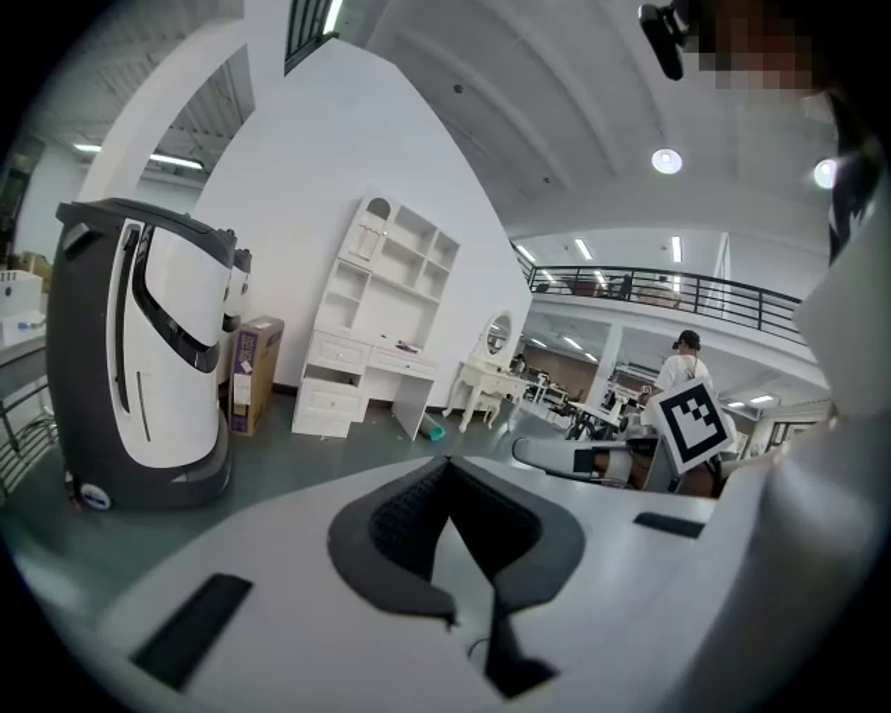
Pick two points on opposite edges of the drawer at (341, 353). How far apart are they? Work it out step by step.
Actual size ≈ 37.4 cm
Edge pixels: (310, 346), (367, 360)
Size in pixels = √((367 - 310)² + (360 - 346)²) = 59 px
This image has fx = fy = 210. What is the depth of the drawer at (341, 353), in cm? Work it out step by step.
Distance from the camera = focal length · actual size / size in pixels = 210 · 37.4 / 59 = 133.1 cm
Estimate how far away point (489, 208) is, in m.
2.259
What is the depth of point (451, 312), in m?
2.338
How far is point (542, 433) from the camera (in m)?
3.330
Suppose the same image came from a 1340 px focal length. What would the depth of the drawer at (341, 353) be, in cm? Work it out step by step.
Distance from the camera = focal length · actual size / size in pixels = 1340 · 37.4 / 59 = 849.4 cm
